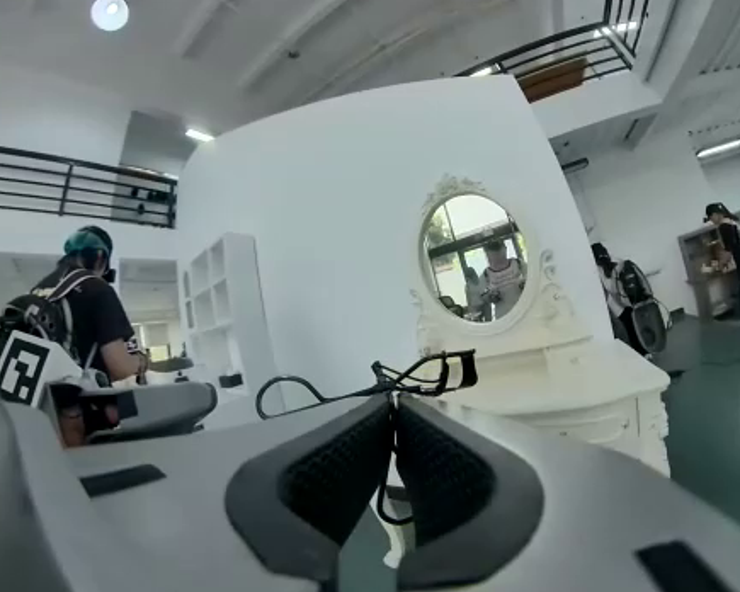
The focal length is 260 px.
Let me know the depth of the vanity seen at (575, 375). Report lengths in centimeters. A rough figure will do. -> about 64 cm
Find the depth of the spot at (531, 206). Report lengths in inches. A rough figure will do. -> about 35 in
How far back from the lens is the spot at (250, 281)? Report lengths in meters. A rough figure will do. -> about 1.85 m
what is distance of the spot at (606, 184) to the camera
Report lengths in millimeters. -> about 2473 mm
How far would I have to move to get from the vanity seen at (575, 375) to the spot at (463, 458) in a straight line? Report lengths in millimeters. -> about 849 mm
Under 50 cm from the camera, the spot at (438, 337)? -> nope
